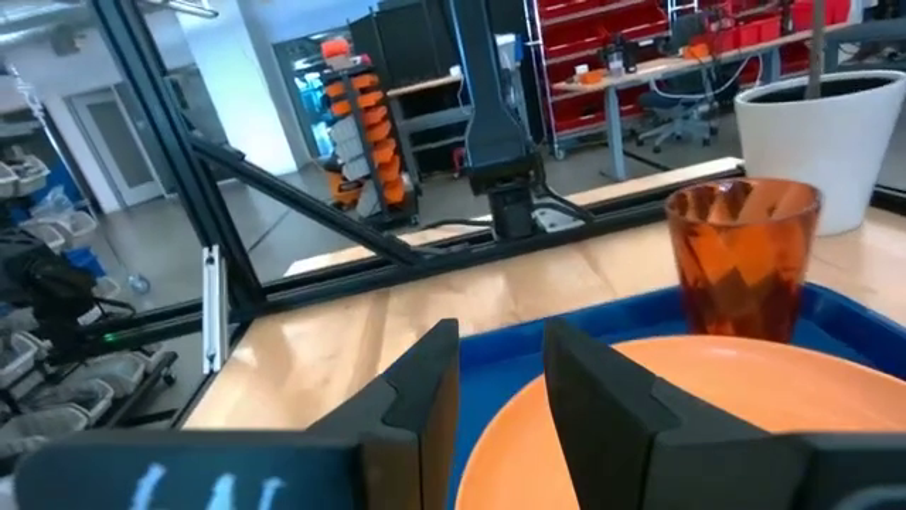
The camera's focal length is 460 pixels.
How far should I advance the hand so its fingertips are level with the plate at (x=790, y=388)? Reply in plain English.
Ignoring sideways offset, the plate at (x=790, y=388) is ahead of the fingertips along the gripper's pointing direction by 4.7 inches.
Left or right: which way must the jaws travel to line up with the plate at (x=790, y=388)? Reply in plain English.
Relative to the gripper, the plate at (x=790, y=388) is on the right.
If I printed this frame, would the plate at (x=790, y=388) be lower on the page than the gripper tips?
Yes.
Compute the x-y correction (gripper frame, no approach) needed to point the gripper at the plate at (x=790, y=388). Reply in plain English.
The alignment correction needed for the plate at (x=790, y=388) in the gripper frame is 7.1 inches right and 4.1 inches down.
